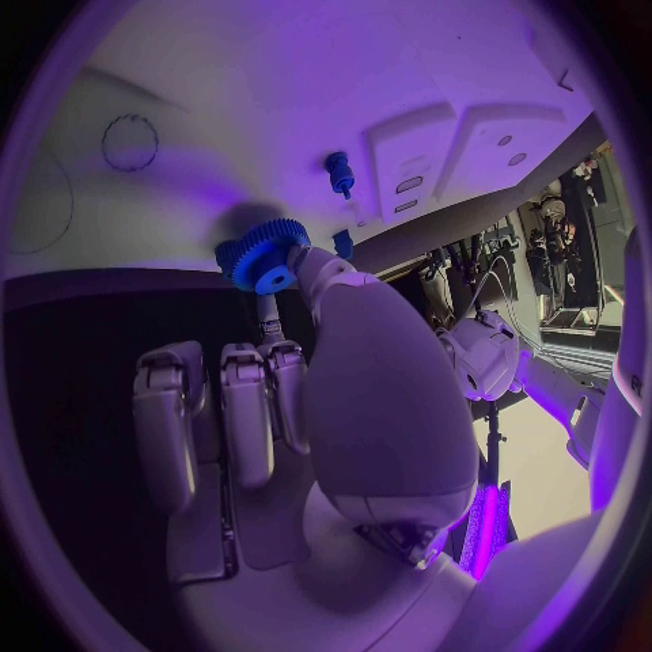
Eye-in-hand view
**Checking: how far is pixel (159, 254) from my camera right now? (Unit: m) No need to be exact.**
about 0.10 m

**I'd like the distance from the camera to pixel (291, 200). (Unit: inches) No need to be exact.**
about 5 in

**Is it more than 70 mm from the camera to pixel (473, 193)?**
yes

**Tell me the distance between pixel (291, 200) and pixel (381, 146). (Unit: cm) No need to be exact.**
about 7 cm

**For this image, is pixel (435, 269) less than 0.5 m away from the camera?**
no

